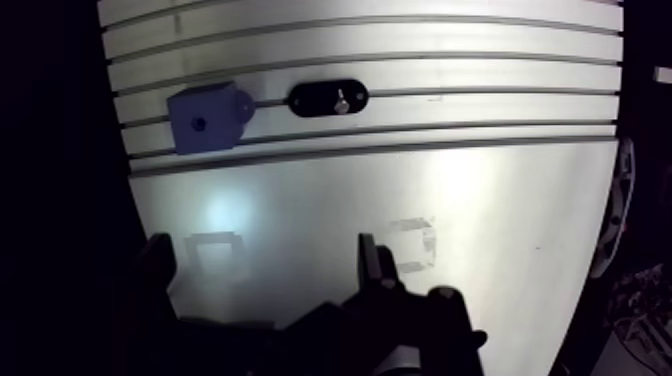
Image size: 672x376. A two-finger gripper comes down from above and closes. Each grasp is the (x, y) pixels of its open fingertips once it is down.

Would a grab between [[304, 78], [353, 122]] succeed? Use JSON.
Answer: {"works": true}

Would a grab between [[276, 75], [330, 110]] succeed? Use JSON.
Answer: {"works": false, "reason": "finger_hits_object"}

